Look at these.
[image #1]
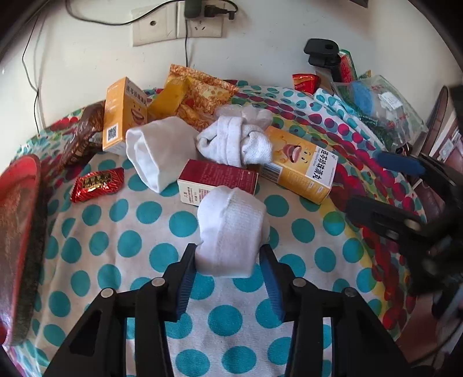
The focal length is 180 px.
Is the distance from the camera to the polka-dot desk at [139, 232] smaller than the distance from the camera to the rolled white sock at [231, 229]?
No
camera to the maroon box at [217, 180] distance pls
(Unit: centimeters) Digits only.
13.9
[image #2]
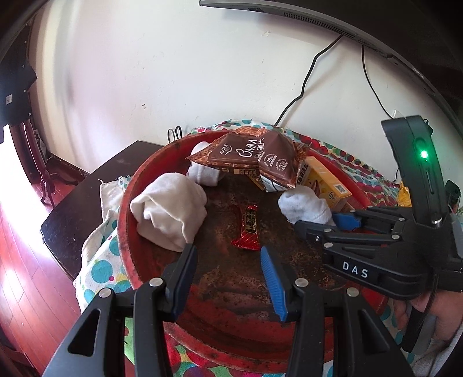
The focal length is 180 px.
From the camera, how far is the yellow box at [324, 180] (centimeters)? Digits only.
19.8
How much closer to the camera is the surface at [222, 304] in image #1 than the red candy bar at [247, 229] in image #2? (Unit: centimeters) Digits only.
5.1
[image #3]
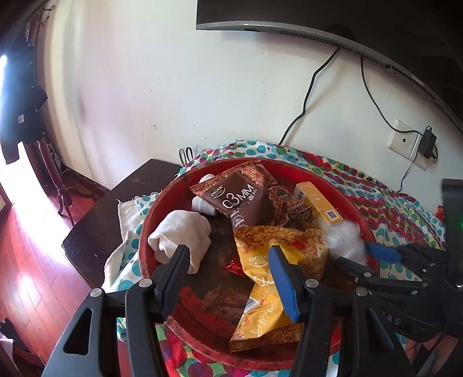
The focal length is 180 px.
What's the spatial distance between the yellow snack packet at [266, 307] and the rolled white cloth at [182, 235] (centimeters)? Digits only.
11.1
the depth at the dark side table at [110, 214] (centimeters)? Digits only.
43.5
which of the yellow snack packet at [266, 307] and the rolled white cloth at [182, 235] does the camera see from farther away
rolled white cloth
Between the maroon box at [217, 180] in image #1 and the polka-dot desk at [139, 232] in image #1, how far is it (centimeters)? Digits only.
8.1
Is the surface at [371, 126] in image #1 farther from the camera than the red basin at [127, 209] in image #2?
Yes
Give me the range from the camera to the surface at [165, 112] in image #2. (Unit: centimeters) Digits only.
50.1
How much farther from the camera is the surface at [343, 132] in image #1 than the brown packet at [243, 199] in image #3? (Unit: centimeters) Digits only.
5.2
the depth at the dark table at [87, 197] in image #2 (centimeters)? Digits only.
36.2
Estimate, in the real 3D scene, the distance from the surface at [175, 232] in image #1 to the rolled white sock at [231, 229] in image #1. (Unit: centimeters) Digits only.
6.1
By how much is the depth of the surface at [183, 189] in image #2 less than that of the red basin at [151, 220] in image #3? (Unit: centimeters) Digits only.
4.9
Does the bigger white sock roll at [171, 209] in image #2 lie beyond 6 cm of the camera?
Yes
